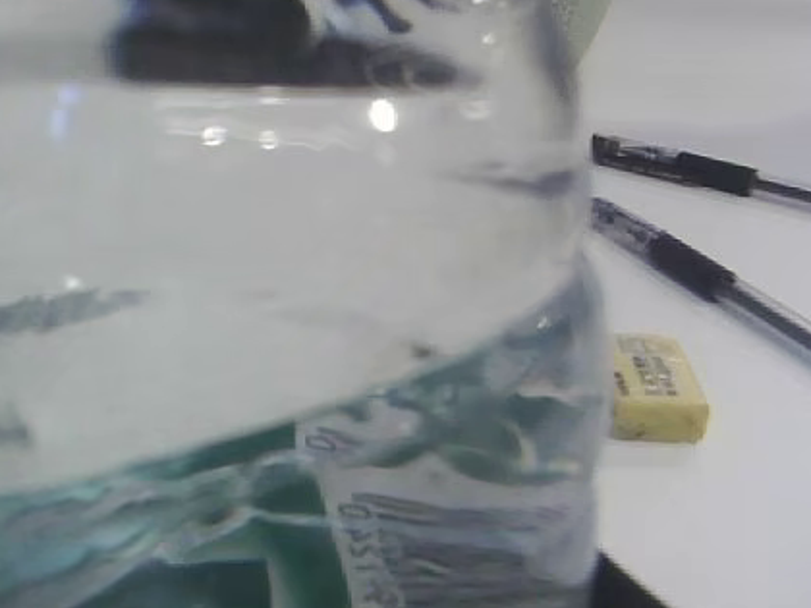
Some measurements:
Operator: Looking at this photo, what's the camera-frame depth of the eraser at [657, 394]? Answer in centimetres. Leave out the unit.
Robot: 23.8
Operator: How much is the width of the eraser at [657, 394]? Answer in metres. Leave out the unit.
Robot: 0.020
